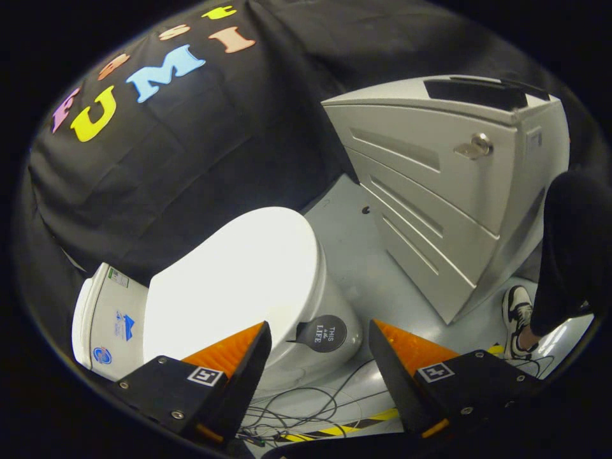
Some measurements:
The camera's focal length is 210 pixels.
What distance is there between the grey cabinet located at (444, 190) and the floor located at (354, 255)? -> Around 0.556 meters.
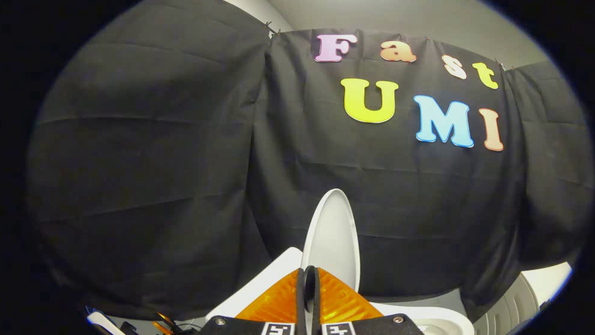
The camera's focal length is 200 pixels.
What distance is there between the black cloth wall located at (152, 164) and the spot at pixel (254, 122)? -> Around 0.633 meters.
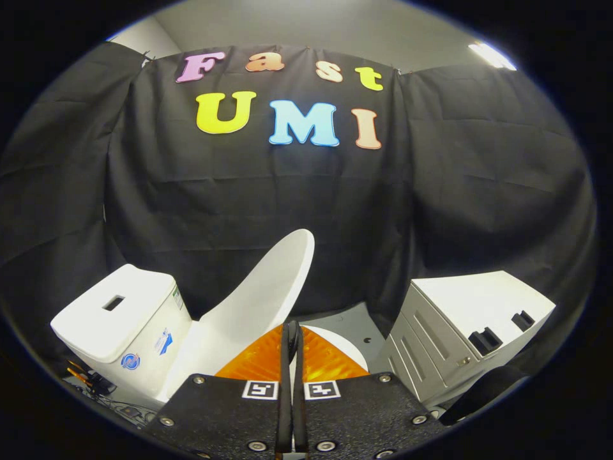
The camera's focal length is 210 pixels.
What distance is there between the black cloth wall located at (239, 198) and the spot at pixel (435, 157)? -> Around 1.053 meters.
